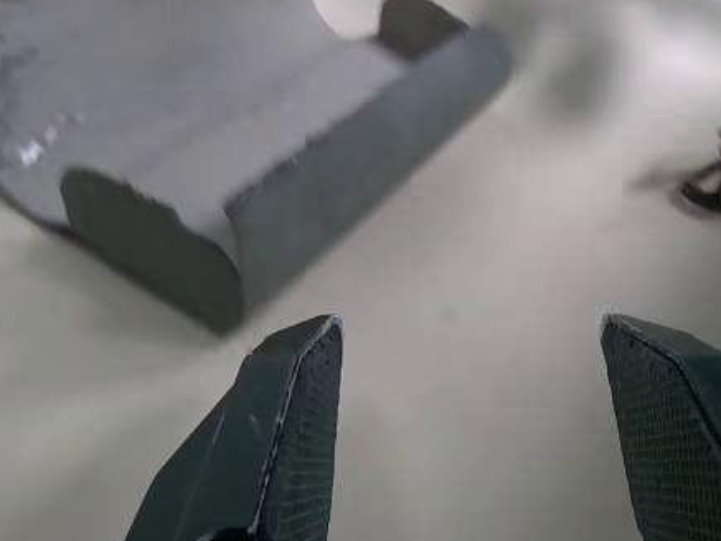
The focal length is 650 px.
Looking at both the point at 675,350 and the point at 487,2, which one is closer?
the point at 675,350

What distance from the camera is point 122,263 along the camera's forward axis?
17.4cm

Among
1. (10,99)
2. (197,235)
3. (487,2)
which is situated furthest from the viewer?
(487,2)

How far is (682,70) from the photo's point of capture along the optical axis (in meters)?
0.301

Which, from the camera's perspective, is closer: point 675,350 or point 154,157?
point 675,350

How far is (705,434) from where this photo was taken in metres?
0.066

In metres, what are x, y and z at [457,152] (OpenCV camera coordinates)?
(0.036, -0.043, 0.237)

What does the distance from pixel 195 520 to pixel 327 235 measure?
0.418 feet

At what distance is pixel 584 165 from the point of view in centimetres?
23.9

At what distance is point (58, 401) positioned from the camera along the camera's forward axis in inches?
5.97

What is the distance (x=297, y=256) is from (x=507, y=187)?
0.089 meters

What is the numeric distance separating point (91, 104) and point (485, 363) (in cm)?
13.9

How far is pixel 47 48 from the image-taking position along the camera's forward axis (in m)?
0.187

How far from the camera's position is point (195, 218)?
0.495 feet

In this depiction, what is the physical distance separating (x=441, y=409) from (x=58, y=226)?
116 mm

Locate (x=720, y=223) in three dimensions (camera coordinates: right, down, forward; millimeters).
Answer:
(130, -17, 225)

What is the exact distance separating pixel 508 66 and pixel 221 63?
10.3 cm

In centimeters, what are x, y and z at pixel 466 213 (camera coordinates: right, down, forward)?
(3.5, -1.9, 21.4)

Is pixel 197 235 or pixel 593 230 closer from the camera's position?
pixel 197 235

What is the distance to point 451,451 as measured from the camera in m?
0.150

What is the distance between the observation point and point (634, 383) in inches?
3.53

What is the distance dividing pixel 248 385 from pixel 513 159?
0.184 metres

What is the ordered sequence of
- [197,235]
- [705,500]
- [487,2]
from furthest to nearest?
1. [487,2]
2. [197,235]
3. [705,500]
